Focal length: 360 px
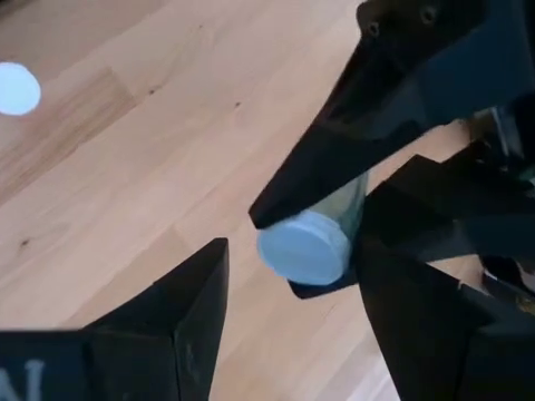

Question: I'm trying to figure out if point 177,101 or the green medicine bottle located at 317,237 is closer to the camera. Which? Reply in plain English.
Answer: The green medicine bottle located at 317,237, by the look of it.

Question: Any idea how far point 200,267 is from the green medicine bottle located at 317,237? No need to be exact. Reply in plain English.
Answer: Roughly 3 centimetres.

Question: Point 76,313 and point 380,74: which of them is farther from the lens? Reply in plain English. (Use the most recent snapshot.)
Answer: The more distant is point 76,313.

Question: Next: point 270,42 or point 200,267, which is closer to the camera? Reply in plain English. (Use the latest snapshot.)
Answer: I'd say point 200,267.

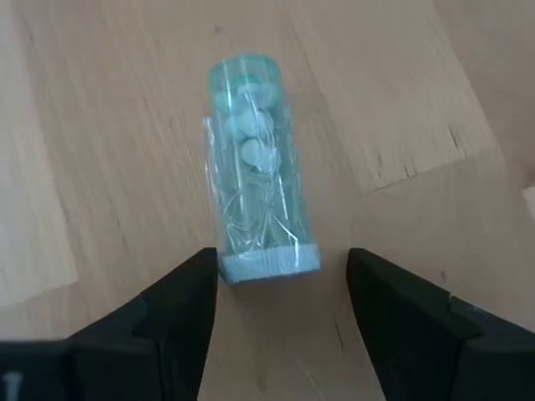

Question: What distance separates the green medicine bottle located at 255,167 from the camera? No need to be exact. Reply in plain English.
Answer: 10 centimetres from the camera.

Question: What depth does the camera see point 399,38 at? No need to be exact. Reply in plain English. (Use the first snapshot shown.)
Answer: Its depth is about 10 centimetres.

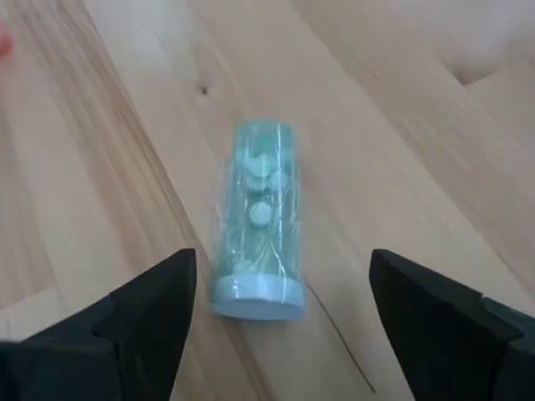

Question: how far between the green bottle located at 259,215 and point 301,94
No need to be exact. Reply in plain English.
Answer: approx 7 centimetres

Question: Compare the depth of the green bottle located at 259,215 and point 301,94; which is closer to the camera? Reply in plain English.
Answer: The green bottle located at 259,215, it seems.

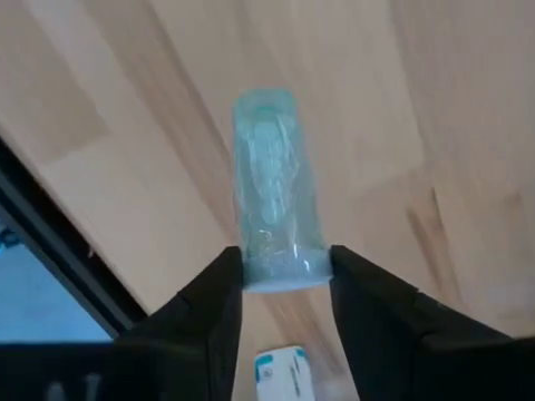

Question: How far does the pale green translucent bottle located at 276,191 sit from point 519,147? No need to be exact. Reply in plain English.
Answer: About 16 centimetres apart.

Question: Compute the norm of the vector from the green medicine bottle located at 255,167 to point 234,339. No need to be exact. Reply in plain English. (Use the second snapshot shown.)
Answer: About 5 centimetres.

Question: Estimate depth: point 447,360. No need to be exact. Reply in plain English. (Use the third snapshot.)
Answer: Its depth is about 8 centimetres.

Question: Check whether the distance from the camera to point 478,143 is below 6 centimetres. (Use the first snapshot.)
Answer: no

